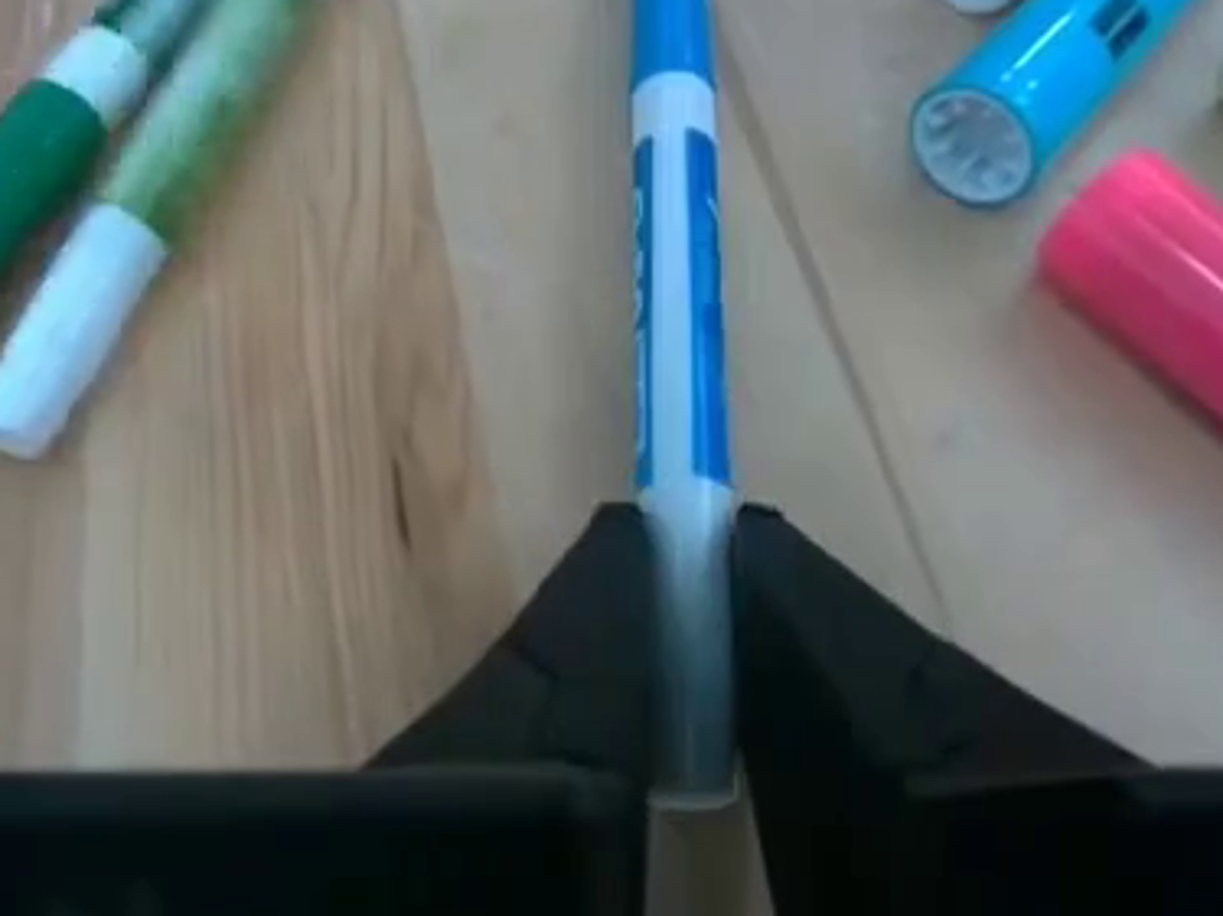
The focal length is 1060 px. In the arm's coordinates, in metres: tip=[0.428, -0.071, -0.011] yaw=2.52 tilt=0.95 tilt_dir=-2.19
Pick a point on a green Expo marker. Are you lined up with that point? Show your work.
Green Expo marker: pixel (174, 158)
Spot straight below the gripper: (694, 562)
Error right in the picture ≈ -0.060 m
Error up in the picture ≈ 0.046 m
Picture right, in the arm's axes = (cos(yaw), sin(yaw)) = (cos(2.52), sin(2.52)) = (-0.813, 0.582)
Picture up, in the arm's axes = (-sin(yaw), cos(yaw)) = (-0.582, -0.813)
Move = error right × picture right + error up × picture up = -0.060 × (-0.813, 0.582) + 0.046 × (-0.582, -0.813) = (0.022, -0.072) m
New position = tip + move = (0.428, -0.071) + (0.022, -0.072) = (0.450, -0.143) m
Distance to move = √(0.022² + (-0.072)²) = 0.075 m
Lined up (within 0.02 m)? 0.075 ≥ 0.02, so no
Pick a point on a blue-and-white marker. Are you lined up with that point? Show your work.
Blue-and-white marker: pixel (679, 412)
Spot straight below the gripper: (694, 562)
Error right in the picture ≈ -0.002 m
Error up in the picture ≈ 0.008 m
Picture right, in the arm's axes = (cos(yaw), sin(yaw)) = (cos(2.52), sin(2.52)) = (-0.813, 0.582)
Picture up, in the arm's axes = (-sin(yaw), cos(yaw)) = (-0.582, -0.813)
Move = error right × picture right + error up × picture up = -0.002 × (-0.813, 0.582) + 0.008 × (-0.582, -0.813) = (-0.003, -0.008) m
New position = tip + move = (0.428, -0.071) + (-0.003, -0.008) = (0.425, -0.079) m
Distance to move = √((-0.003)² + (-0.008)²) = 0.009 m
Lined up (within 0.02 m)? 0.009 < 0.02, so yes
